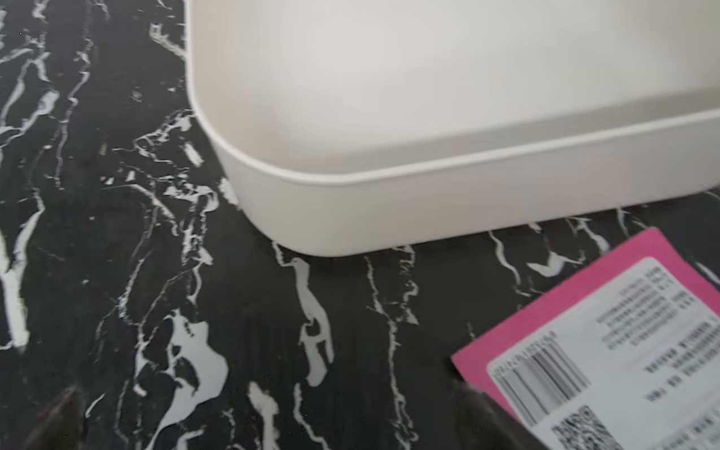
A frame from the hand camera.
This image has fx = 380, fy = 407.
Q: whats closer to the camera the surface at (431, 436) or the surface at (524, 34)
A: the surface at (431, 436)
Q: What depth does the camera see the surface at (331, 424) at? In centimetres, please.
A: ~15.2cm
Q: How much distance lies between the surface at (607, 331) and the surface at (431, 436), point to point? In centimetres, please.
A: ~8.0cm
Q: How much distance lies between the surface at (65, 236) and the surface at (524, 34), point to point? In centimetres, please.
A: ~28.8cm
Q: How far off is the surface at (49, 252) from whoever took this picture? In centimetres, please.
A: ~16.3cm
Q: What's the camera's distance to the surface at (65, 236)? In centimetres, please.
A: ~16.8cm
